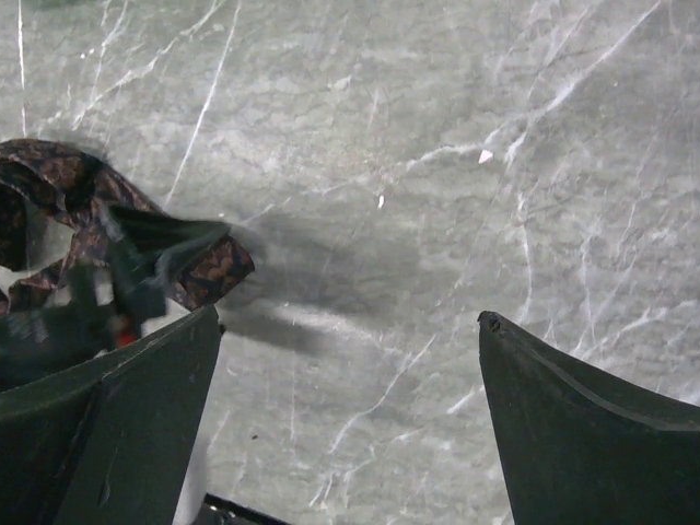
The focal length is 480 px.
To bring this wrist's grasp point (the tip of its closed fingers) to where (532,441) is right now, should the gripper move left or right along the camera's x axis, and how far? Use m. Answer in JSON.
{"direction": "right", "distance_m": 0.040}

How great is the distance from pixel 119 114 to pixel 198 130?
7.8cm

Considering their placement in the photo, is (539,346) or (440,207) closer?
(539,346)

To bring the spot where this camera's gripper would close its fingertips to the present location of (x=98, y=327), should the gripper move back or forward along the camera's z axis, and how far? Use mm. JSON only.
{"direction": "forward", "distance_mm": 93}

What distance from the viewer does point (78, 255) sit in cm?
40.4

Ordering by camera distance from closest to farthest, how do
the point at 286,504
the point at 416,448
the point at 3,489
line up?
the point at 3,489 → the point at 416,448 → the point at 286,504

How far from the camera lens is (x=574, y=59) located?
272 millimetres

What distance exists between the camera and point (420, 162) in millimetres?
313

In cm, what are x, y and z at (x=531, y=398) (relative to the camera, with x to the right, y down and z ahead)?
(3.9, 2.9, 10.0)

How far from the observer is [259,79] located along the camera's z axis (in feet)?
1.12

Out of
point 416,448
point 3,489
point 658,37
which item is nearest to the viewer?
point 3,489

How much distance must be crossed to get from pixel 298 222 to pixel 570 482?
289 mm

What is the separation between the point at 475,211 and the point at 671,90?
127mm

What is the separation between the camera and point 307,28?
1.062ft

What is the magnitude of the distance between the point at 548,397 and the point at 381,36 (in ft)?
0.91

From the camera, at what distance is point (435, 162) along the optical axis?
0.31 meters

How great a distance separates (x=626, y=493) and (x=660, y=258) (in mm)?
258

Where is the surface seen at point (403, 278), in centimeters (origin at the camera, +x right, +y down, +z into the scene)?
(3.7, 1.1, 33.1)

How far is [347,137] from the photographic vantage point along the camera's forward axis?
327 millimetres

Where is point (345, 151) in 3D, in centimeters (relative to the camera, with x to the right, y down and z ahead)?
(-0.3, -7.7, 33.0)

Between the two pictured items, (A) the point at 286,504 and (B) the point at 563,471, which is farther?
(A) the point at 286,504

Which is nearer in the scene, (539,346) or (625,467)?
(625,467)

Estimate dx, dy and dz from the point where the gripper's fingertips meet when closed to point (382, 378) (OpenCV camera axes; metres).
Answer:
(0.025, 0.068, 0.200)

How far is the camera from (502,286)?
30.8 centimetres

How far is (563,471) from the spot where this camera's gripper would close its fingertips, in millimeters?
79

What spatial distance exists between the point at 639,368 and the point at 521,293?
0.08 metres

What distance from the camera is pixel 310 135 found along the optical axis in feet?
1.10
